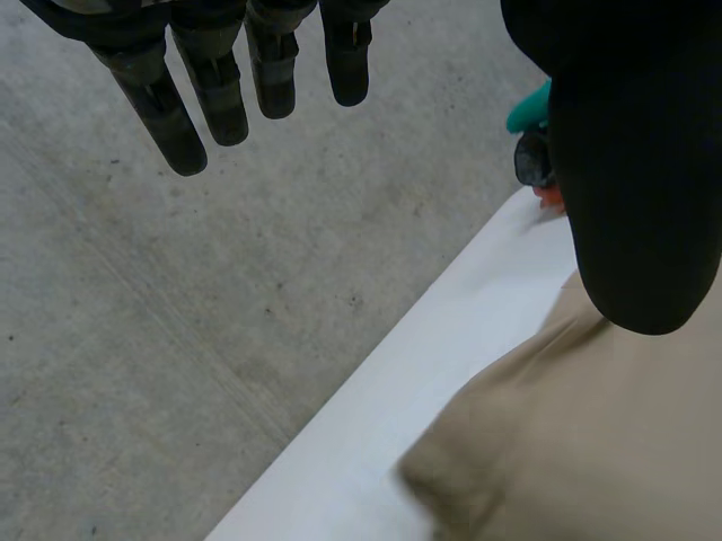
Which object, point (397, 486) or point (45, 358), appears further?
point (45, 358)

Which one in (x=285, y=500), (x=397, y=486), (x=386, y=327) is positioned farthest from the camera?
(x=386, y=327)

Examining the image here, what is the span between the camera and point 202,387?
0.557 m

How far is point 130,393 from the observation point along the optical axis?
0.518 m

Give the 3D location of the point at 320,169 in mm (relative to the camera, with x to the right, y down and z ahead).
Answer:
(-65, -165, 698)

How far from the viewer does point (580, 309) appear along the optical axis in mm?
359

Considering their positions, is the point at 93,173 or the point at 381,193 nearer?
the point at 93,173

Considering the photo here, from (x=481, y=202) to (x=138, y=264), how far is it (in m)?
0.601

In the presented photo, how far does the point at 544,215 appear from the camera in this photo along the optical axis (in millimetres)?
634

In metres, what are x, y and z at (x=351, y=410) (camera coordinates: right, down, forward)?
(-0.013, 0.166, 0.538)

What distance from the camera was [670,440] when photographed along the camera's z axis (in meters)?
0.216

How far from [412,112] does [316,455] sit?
0.609 m

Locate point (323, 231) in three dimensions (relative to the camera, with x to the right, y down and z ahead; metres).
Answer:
(-0.060, -0.065, 0.678)

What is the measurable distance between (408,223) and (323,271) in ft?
0.604

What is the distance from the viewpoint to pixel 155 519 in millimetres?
506

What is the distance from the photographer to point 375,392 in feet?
1.741

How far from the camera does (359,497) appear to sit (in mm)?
369

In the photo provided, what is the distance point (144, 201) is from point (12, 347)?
0.221 metres

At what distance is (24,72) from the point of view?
53.3 centimetres

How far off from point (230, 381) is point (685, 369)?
48.8 cm

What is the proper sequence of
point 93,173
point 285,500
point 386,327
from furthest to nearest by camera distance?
point 386,327
point 93,173
point 285,500

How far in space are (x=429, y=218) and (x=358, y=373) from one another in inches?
12.13

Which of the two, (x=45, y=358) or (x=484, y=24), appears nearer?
(x=45, y=358)
